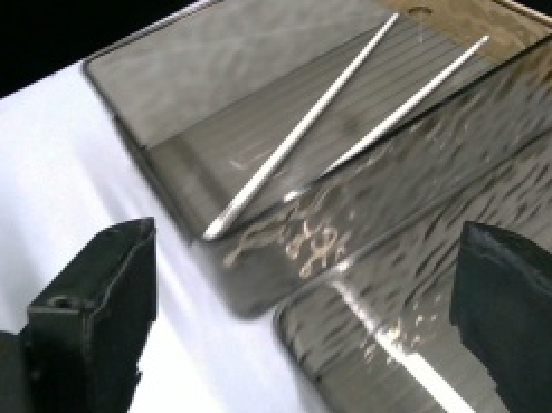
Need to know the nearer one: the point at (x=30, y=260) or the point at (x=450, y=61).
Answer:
the point at (x=30, y=260)
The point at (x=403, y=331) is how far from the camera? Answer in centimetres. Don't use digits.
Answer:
twenty-three centimetres
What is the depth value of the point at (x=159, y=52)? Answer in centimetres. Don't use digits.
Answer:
twenty-nine centimetres
